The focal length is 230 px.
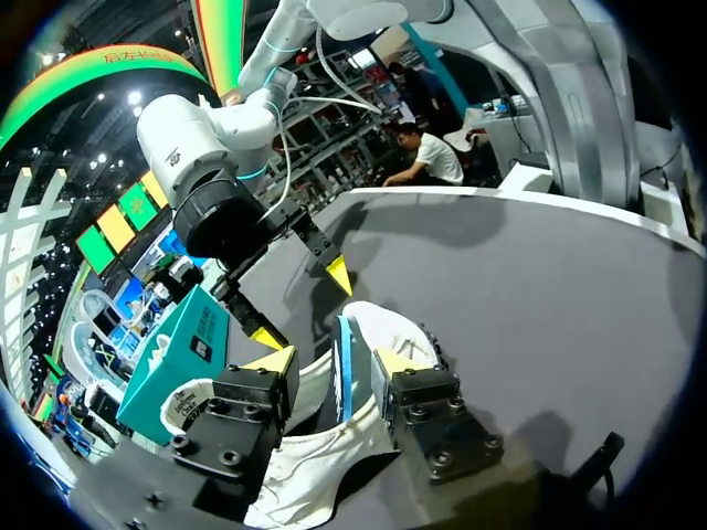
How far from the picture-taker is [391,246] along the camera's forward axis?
1.393 ft

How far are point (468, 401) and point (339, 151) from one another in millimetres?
2525

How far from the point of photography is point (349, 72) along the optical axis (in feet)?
6.213

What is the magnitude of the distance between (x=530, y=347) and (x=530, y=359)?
13 millimetres

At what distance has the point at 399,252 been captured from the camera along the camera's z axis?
398 millimetres

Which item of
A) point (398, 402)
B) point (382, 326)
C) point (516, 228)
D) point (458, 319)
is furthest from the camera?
point (516, 228)

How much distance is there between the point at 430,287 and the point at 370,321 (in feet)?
0.612

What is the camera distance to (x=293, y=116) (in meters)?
1.839

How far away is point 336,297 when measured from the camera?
1.318 ft

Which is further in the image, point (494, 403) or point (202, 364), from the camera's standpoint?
point (202, 364)

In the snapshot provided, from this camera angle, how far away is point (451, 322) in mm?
234

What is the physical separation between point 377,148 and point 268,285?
2.360 m

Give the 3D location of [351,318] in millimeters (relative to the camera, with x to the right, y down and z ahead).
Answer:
(4, 32, 138)

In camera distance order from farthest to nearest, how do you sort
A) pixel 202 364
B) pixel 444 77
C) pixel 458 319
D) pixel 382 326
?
pixel 444 77 > pixel 202 364 > pixel 458 319 > pixel 382 326

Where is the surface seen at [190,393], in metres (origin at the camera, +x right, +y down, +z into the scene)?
(-0.105, 0.087, 0.114)

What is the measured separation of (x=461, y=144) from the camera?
180.2 cm

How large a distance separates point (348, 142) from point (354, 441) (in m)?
2.548

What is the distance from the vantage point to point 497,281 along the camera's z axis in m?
0.232

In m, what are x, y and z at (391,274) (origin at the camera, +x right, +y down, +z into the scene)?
(0.072, 0.016, 0.363)

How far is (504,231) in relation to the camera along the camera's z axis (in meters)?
0.278

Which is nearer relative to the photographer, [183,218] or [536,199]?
[183,218]

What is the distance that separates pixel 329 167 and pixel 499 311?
2.380m

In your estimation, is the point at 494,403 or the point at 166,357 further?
the point at 166,357
